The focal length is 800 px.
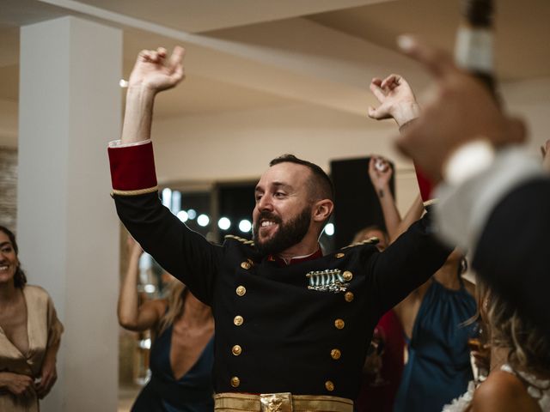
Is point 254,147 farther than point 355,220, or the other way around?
point 254,147

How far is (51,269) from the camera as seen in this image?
12.7 ft

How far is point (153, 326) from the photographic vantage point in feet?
13.3

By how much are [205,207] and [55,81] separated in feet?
17.3

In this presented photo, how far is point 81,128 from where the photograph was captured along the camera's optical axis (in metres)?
3.96

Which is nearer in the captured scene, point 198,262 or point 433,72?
point 433,72

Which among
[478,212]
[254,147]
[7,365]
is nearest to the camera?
[478,212]

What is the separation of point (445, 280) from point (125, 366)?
19.8 ft

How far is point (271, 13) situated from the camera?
4250mm

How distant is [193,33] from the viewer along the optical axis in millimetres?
4672

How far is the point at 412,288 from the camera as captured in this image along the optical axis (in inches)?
83.1

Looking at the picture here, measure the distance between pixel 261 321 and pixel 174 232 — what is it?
328 mm

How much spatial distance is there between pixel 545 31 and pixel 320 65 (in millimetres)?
1653

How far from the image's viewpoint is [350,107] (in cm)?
675

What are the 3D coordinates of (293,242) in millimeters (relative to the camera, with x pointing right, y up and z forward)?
(52, -103, 2271)

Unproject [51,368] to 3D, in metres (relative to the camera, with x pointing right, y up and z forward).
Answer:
(-0.99, -0.72, 3.57)

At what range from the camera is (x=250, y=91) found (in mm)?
7461

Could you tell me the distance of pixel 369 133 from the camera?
789 cm

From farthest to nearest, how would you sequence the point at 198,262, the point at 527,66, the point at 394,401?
the point at 527,66 > the point at 394,401 > the point at 198,262

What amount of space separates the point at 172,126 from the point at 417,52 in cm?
802

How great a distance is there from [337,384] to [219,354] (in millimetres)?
329

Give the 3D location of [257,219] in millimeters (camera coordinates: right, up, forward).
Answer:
(-50, -38, 2297)

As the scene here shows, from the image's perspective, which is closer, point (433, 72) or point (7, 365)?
point (433, 72)
